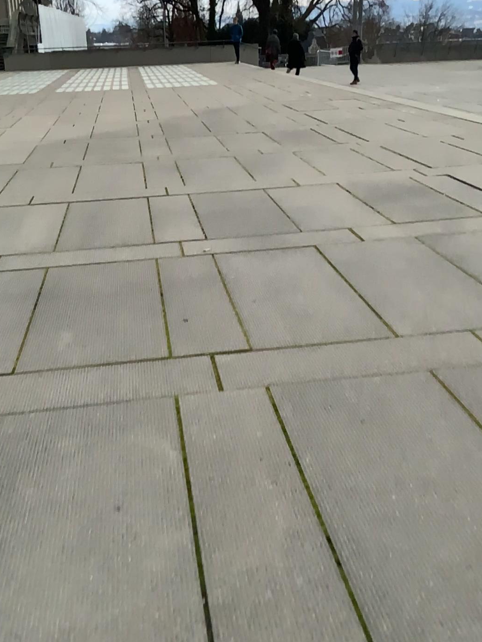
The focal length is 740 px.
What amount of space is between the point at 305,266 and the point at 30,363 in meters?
2.00

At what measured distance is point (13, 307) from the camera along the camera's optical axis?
14.1ft

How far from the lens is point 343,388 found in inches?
128

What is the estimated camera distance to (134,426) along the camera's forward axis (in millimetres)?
2998

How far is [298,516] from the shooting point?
242 centimetres

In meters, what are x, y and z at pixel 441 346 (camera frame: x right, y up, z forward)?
(0.97, -0.12, 3.62)

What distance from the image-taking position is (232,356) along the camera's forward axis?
360cm

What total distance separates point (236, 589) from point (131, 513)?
502mm

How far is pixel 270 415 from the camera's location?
3037 mm

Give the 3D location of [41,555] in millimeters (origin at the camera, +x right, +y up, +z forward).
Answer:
(-606, -707, 2290)

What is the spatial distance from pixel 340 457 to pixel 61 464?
3.34 feet

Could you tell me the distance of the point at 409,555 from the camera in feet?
7.34

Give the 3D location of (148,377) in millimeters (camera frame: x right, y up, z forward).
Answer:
(-424, -258, 3418)

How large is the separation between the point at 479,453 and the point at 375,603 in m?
0.87

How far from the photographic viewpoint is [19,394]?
3.30 metres

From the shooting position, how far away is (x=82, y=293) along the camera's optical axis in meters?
4.47
